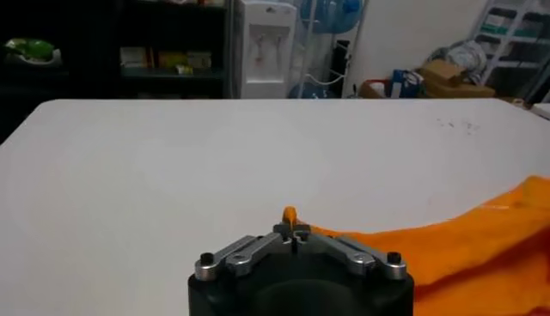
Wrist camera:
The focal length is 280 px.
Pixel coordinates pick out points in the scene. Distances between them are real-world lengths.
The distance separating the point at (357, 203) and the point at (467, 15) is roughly 107.2 inches.
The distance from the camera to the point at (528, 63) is 94.2 inches.
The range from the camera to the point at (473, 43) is 91.8 inches.
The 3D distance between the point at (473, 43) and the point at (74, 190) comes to 114.8 inches.
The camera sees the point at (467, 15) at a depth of 91.3 inches.
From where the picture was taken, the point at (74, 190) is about 14.0 inches away.
